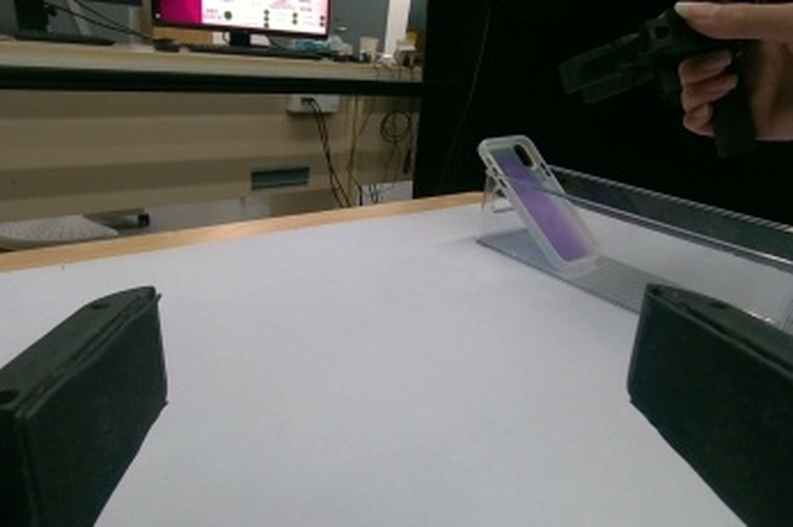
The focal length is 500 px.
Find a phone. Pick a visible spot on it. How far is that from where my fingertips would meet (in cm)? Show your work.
Where the fingertips would meet: pixel (384, 307), depth ≈ 11.4 cm
Phone: pixel (519, 170), depth ≈ 48.2 cm
Forward = object depth - fingertip depth = 48.2 - 11.4 = 36.8 cm
Right of the fingertips ≈ 16.2 cm
Down from the fingertips ≈ -10.9 cm
Straight-line distance = sqrt(forward^2 + right^2 + down^2) = sqrt(36.8^2 + 16.2^2 + (-10.9)^2) = 41.7 cm
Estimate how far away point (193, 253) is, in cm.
42.4
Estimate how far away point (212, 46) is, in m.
1.548
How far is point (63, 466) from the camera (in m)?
0.064
